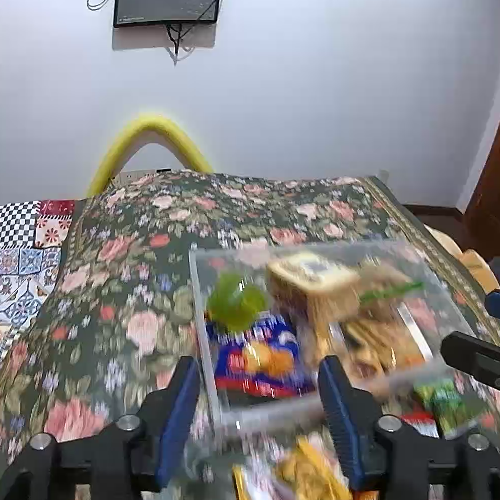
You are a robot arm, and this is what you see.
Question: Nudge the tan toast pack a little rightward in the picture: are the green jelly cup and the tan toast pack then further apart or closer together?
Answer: Further apart

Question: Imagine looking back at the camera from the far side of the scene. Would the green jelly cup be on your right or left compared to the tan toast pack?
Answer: Right

